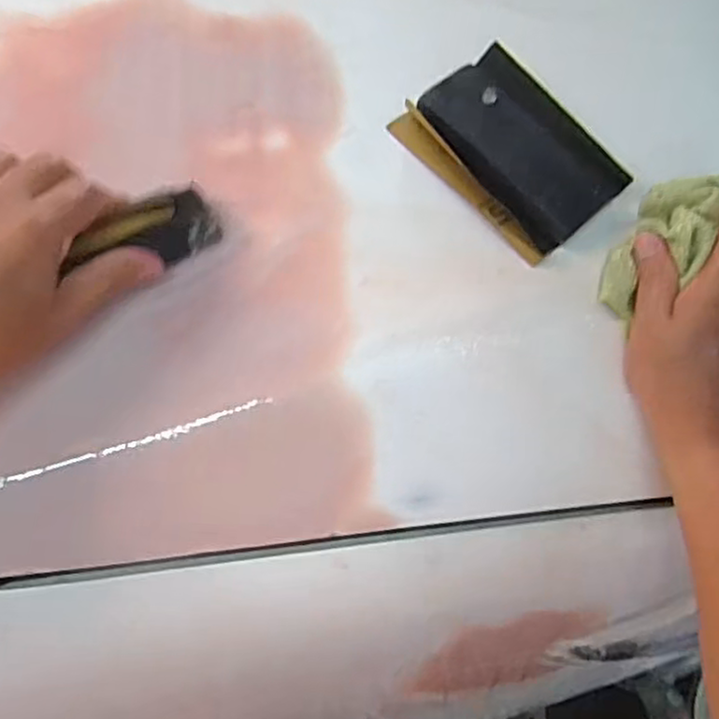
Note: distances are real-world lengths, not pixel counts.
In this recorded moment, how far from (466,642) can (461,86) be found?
0.371m

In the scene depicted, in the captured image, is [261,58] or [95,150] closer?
[95,150]

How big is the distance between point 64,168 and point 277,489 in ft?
0.683

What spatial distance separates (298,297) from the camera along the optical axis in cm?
41.1

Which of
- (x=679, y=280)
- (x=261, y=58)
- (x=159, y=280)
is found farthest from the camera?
(x=261, y=58)

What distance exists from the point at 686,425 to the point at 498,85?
0.859 feet

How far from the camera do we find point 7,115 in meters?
0.420

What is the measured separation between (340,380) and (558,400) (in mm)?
135

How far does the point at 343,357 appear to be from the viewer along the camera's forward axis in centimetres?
40.3

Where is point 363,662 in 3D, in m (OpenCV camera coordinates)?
(0.002, 0.186, 0.430)

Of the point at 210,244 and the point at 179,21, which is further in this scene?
the point at 179,21

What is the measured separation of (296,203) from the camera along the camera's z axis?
1.415ft

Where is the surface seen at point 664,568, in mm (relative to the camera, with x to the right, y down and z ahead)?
(201, 137, 457)

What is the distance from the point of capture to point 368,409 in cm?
39.9

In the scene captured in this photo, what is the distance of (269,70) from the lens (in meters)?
0.466

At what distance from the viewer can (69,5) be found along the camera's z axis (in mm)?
462

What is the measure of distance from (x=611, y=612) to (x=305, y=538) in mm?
222

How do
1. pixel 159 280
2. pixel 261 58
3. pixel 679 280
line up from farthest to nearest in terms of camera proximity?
1. pixel 261 58
2. pixel 679 280
3. pixel 159 280

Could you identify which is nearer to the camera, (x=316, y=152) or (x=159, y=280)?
(x=159, y=280)

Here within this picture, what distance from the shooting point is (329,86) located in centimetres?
46.7

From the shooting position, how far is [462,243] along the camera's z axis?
1.459ft

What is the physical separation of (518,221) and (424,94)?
0.362ft

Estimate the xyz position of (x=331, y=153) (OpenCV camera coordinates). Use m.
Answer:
(-0.019, -0.137, 0.448)
